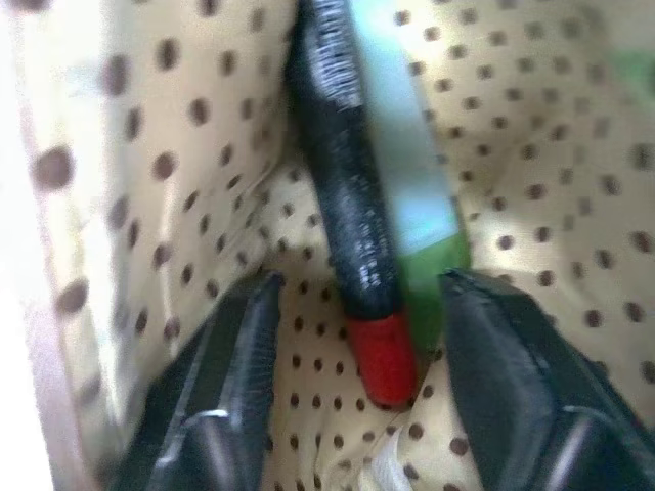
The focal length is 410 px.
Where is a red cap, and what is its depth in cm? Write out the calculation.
Position in the image: (385, 360)
Edge pixels: (374, 320), (398, 404)
Size in pixels = sqrt((398 - 374)^2 + (404 - 320)^2) = 87 px
Physical size: about 2.5 cm
Depth = focal length * physical size / size in pixels = 410 * 2.5 / 87 = 11.8 cm
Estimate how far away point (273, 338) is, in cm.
9.0
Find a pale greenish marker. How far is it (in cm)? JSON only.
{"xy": [416, 194], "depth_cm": 11.3}
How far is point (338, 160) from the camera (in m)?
0.102
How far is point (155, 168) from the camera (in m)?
0.061
